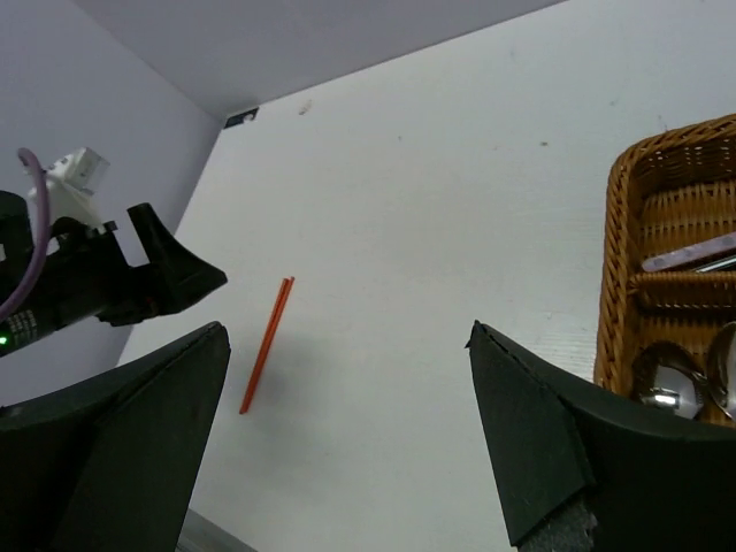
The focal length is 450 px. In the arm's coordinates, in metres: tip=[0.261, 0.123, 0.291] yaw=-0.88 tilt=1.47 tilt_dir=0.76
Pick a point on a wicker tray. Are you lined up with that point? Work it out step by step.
Wicker tray: at (671, 200)
Going straight down, the gripper lands at: (568, 463)
Offset right in the picture ≈ 0.128 m
Offset up in the picture ≈ 0.191 m
Picture right, in the arm's axes = (cos(yaw), sin(yaw)) = (cos(-0.88), sin(-0.88)) = (0.637, -0.771)
Picture up, in the arm's axes = (-sin(yaw), cos(yaw)) = (0.771, 0.637)
Move = offset right * picture right + offset up * picture up = 0.128 * (0.637, -0.771) + 0.191 * (0.771, 0.637) = (0.229, 0.023) m
Goal = tip + move = (0.261, 0.123) + (0.229, 0.023) = (0.490, 0.146) m
Length of the move = sqrt(0.229^2 + 0.023^2) = 0.230 m
Lined up (within 0.02 m)? 0.230 >= 0.02, so no
